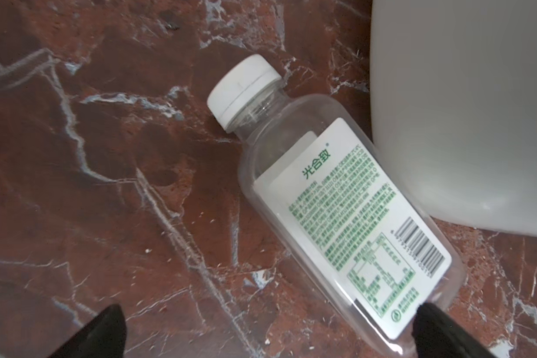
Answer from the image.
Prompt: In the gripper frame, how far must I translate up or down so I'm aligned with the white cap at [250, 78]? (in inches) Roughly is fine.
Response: up: 2 in

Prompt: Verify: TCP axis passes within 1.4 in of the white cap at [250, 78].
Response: no

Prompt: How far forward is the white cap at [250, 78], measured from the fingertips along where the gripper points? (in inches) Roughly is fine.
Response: 3 in

